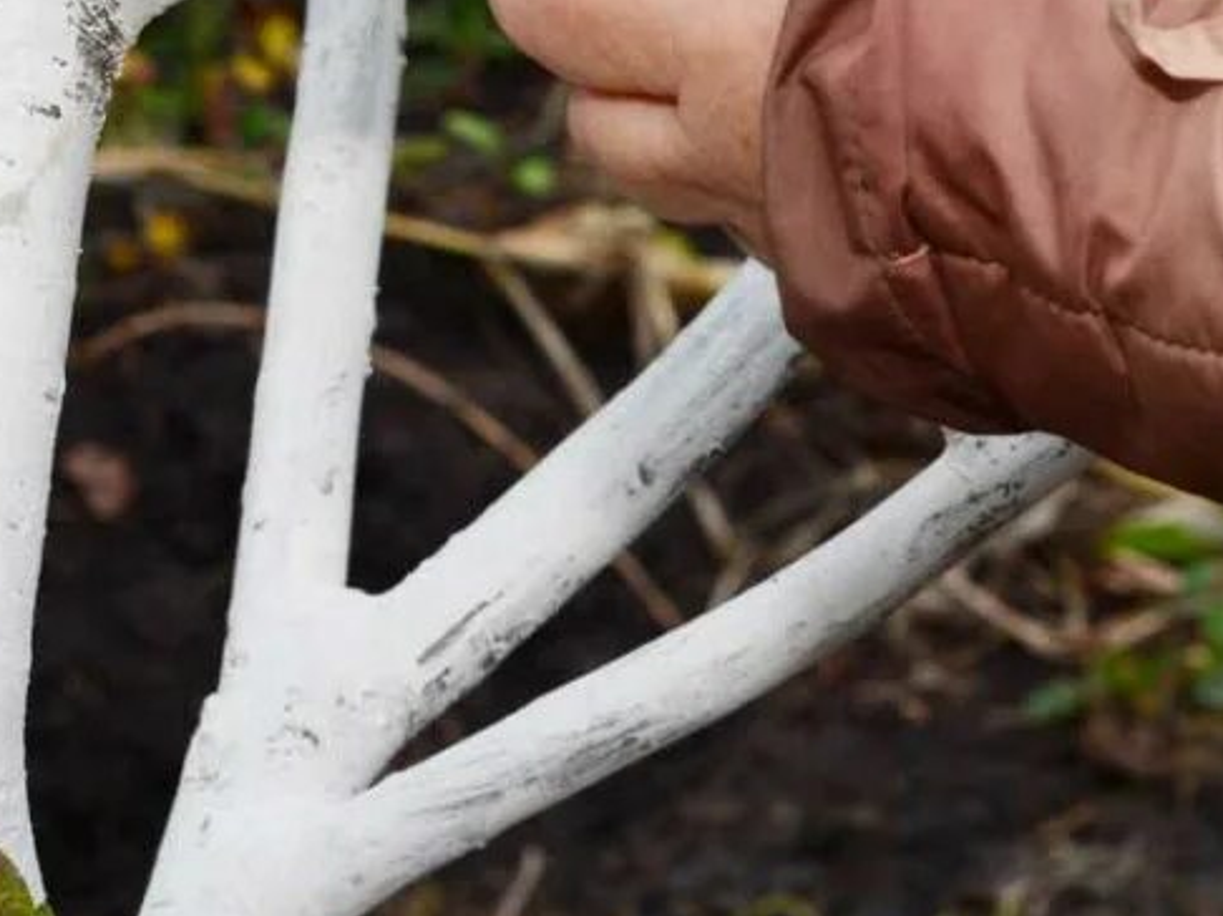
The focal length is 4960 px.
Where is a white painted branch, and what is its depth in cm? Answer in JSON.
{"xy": [690, 668], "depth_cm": 106.8}
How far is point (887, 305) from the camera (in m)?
0.87
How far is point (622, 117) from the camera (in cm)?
93.2
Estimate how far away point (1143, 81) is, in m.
0.83
